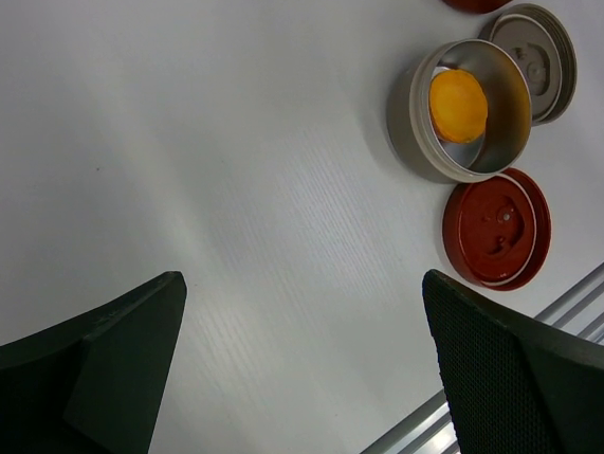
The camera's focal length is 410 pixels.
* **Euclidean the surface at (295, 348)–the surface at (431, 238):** 15.6 centimeters
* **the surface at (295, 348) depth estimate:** 32.7 centimeters
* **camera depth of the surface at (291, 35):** 32.8 centimeters
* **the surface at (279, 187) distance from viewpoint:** 32.4 centimeters
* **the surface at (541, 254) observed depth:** 40.2 centimeters
